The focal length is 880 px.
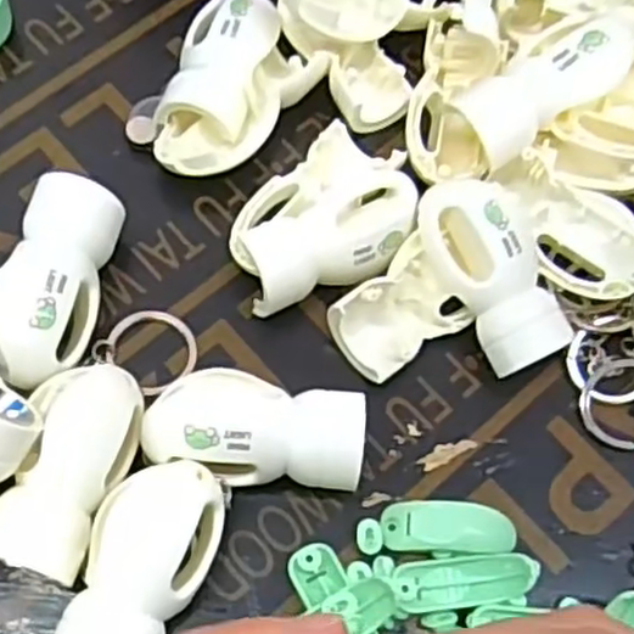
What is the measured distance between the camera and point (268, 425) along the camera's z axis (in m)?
0.253

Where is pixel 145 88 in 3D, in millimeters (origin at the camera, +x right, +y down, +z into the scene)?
(-63, -83, 332)

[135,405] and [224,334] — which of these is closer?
[135,405]

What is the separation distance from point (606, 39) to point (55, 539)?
23.5 centimetres

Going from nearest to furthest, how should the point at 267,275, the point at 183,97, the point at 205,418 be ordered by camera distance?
the point at 205,418, the point at 267,275, the point at 183,97

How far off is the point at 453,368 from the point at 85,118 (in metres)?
0.159

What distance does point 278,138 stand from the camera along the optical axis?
1.071ft

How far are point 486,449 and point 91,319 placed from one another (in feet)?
0.440

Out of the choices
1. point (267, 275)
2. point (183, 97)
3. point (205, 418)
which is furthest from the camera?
point (183, 97)

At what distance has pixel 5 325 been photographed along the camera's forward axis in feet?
0.844

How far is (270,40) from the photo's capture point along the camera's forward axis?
0.326 m

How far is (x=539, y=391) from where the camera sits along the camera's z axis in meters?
0.298

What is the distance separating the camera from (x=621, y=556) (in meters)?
0.278

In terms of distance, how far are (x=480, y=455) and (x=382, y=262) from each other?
2.79 inches

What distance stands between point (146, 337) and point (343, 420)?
3.03 inches

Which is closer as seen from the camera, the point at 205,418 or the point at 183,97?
the point at 205,418

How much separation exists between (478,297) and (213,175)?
0.098 m

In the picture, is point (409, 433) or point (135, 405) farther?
point (409, 433)

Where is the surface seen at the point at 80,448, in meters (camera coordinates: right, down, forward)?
(-0.068, 0.038, 0.245)

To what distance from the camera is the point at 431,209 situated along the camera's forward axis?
0.296 m

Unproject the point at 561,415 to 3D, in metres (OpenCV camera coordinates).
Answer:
(0.081, 0.033, 0.295)

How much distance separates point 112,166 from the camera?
31.8 cm

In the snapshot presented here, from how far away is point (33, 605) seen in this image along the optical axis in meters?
0.250
